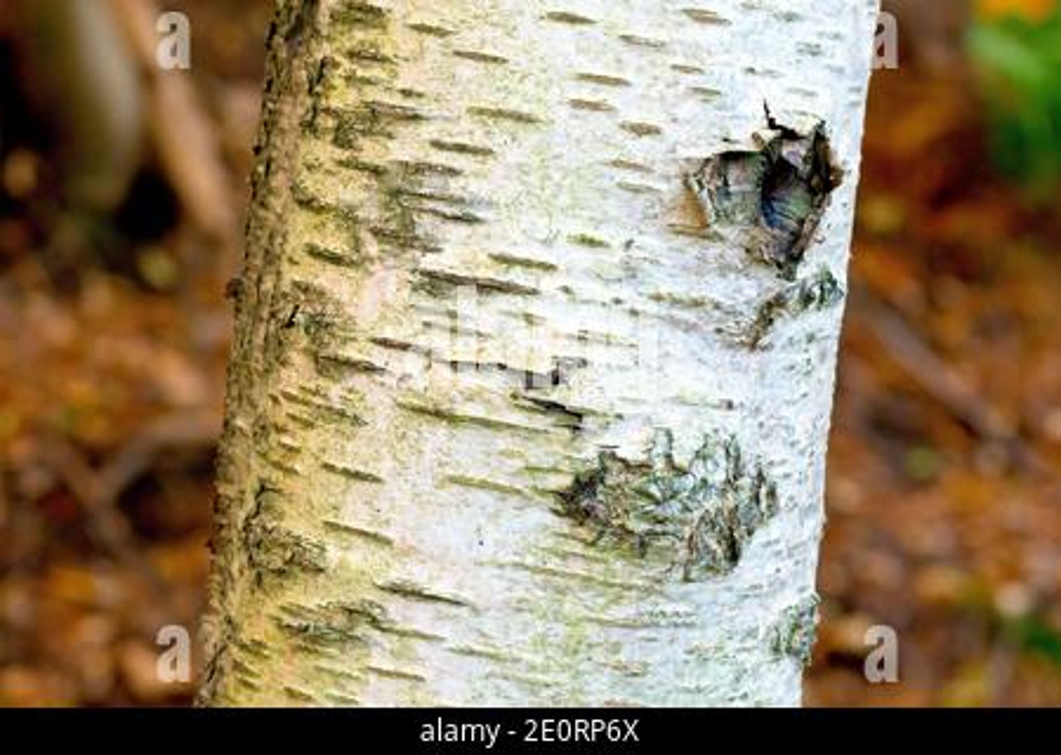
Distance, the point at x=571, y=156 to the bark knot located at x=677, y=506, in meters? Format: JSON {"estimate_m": 0.126}
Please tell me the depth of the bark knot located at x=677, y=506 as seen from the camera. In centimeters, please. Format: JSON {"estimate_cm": 86.8}
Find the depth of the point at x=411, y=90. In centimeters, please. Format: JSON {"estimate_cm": 86.0}
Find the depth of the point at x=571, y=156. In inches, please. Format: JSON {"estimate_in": 33.3}
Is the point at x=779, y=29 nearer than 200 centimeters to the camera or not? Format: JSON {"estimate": true}
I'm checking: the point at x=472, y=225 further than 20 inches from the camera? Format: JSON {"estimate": true}
